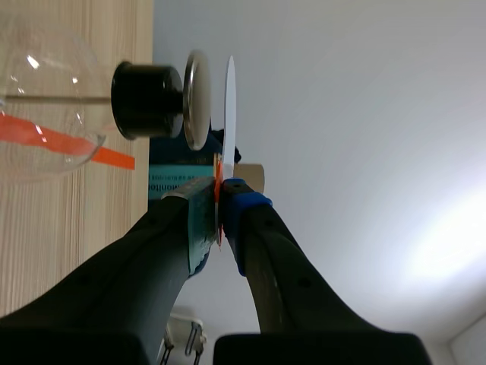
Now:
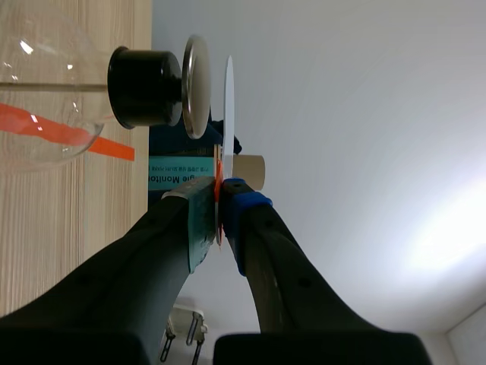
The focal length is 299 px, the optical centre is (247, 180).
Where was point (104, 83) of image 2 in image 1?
[107, 96]
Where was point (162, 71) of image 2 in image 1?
[164, 85]
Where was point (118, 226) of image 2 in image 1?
[118, 235]
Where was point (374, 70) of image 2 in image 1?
[371, 79]
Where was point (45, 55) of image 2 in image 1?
[50, 69]
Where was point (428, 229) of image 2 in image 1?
[428, 236]
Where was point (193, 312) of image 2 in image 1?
[192, 322]
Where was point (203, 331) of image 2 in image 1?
[202, 341]
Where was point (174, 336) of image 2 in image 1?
[172, 346]
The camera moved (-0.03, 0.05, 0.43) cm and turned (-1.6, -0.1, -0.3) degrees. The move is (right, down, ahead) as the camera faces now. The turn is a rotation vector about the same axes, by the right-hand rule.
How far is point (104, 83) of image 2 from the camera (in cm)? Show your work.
Same point in image 1: (107, 96)
Lens distortion: small
With the camera's turn undone = (107, 96) rotated by (1.6, 0.1, 0.3) degrees = (107, 86)
Shift in x = 107 - 104 = 3 px, too small to triangulate
Estimated depth ≈ 13.6 cm
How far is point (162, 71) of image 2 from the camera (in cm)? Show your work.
Same point in image 1: (164, 85)
Lens distortion: small
With the camera's turn undone = (164, 85) rotated by (1.6, 0.1, 0.3) degrees = (164, 75)
Shift in y = 75 - 71 = 4 px, too small to triangulate
Estimated depth ≈ 13.3 cm
